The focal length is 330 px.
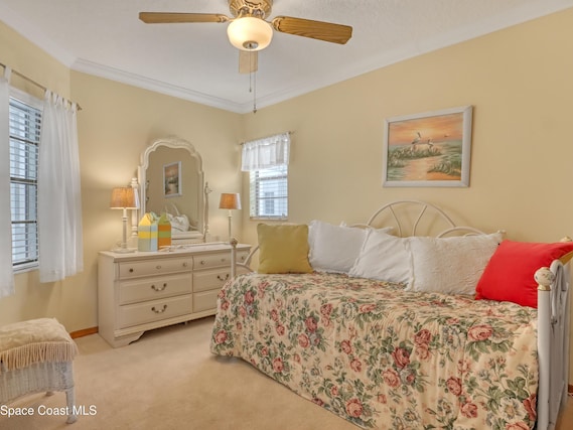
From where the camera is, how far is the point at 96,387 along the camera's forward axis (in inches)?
83.8

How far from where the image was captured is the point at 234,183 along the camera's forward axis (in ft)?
13.9

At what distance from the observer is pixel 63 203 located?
2.62 m

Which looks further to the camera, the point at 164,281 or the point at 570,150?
the point at 164,281

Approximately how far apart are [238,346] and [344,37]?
219 cm

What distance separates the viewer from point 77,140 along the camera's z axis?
9.38 feet

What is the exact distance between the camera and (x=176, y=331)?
315cm

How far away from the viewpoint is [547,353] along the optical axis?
49.7 inches

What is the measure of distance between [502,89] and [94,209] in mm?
3485

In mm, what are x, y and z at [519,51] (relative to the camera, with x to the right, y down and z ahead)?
(1552, -1089, 2245)

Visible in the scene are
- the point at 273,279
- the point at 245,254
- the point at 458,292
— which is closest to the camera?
the point at 458,292

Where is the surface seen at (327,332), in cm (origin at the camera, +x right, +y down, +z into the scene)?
(24, 68, 193)

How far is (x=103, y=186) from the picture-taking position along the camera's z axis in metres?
3.16

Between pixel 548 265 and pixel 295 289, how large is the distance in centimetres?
137

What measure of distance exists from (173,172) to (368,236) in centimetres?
218

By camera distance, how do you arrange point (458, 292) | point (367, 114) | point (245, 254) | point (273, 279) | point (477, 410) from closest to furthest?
point (477, 410) → point (458, 292) → point (273, 279) → point (367, 114) → point (245, 254)

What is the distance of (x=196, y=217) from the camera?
150 inches

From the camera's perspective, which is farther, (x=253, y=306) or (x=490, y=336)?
(x=253, y=306)

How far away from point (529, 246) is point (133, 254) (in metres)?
2.91

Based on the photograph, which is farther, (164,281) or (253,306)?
(164,281)

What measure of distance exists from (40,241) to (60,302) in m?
0.69

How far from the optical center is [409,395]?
1.59 metres

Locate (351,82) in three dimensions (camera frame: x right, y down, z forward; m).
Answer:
(0.62, -1.26, 3.16)
